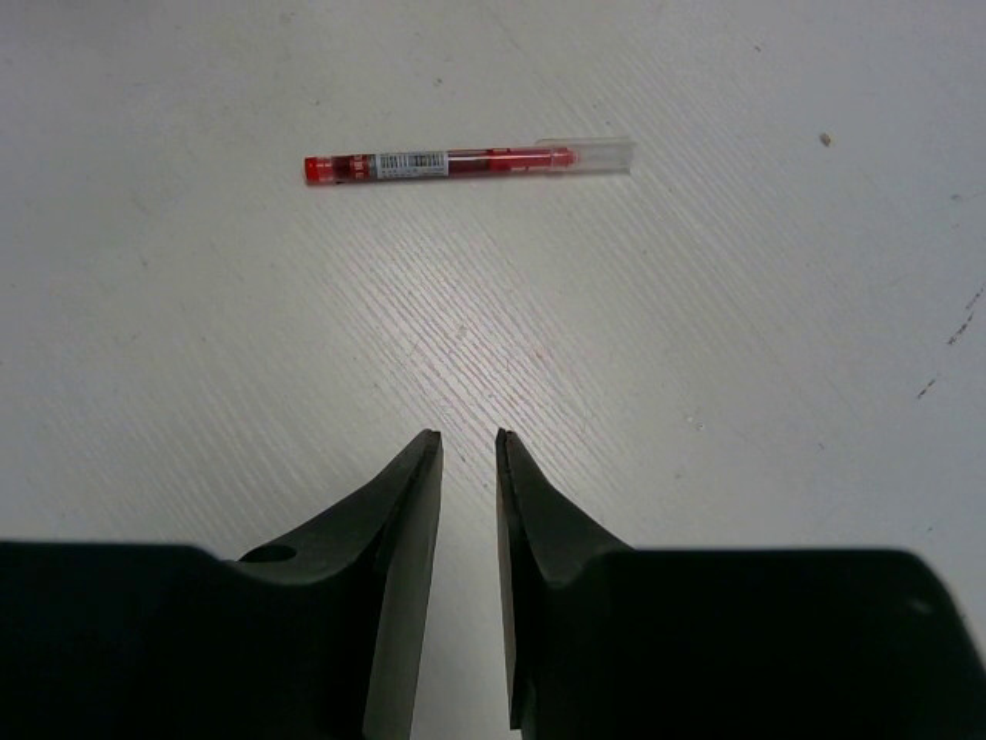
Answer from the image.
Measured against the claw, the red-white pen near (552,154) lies right.
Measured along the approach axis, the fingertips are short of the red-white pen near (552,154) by 15.9 cm.
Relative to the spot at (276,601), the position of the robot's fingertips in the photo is higher.
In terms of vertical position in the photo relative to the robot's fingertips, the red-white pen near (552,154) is further up.
